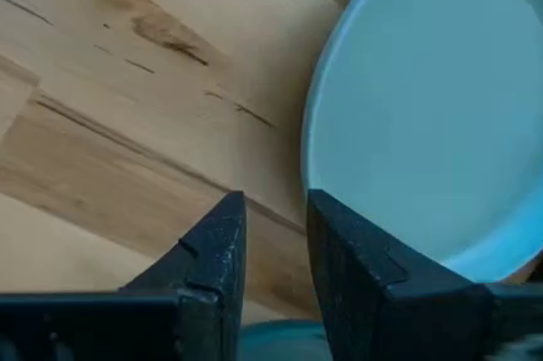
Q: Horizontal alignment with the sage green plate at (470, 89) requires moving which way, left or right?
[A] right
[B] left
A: [A]
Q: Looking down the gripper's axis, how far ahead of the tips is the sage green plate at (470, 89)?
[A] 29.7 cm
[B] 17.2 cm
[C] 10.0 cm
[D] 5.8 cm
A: [C]
